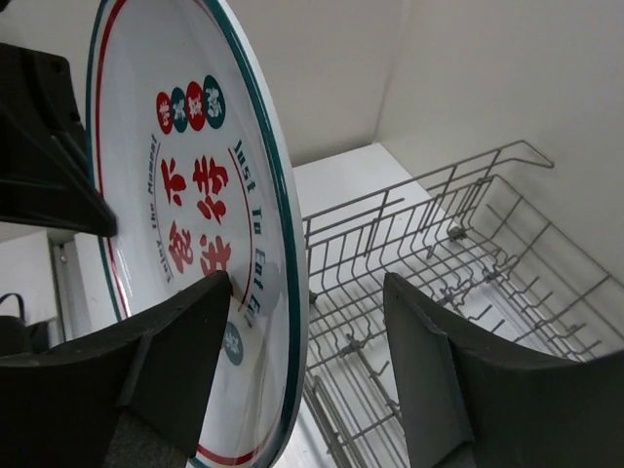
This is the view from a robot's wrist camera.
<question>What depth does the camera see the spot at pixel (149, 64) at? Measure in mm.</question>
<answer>158</answer>
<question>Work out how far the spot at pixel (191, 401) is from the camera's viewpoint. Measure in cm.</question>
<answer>10.1</answer>
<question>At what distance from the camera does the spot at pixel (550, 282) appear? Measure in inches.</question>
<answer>24.9</answer>
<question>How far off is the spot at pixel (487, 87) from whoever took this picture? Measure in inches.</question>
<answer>24.7</answer>
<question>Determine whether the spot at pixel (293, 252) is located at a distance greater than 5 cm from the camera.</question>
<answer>yep</answer>
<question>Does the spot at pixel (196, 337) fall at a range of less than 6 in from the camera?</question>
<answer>yep</answer>
